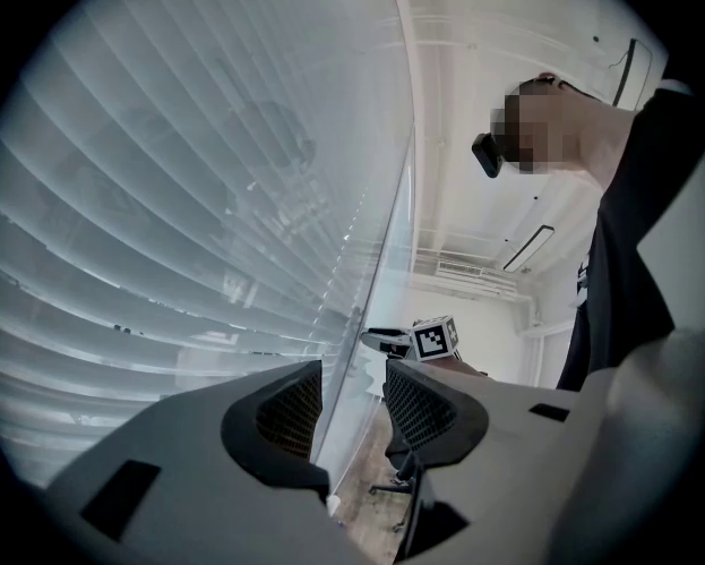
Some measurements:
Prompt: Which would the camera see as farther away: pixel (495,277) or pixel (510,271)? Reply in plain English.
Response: pixel (495,277)

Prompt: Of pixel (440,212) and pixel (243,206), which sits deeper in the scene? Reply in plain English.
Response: Farther: pixel (440,212)

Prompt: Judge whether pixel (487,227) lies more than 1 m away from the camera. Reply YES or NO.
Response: YES

